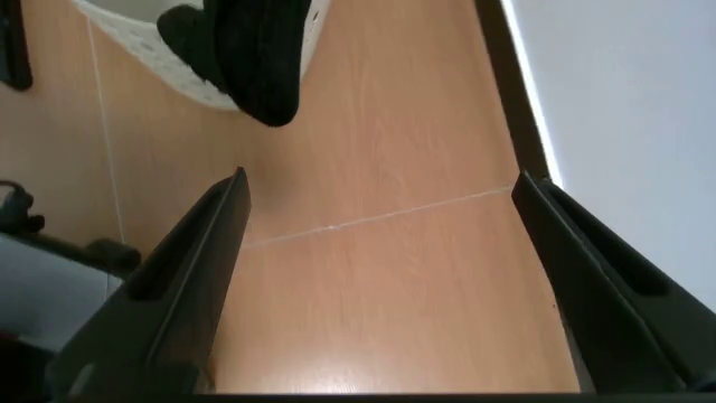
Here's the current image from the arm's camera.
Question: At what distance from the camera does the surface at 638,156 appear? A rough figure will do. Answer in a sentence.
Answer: It's roughly 20 inches from the lens.

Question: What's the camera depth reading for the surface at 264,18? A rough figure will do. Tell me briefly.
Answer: 15 inches from the camera.

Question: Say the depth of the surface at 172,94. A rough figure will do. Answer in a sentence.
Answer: It's roughly 27 inches from the lens.

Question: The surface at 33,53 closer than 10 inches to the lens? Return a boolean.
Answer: false

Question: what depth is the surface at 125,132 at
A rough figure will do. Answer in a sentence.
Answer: That's 26 inches.

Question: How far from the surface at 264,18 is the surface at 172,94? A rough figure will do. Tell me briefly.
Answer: Roughly 16 inches in a straight line.

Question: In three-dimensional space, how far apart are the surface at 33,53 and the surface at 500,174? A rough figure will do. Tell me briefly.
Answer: Estimated: 37 inches.

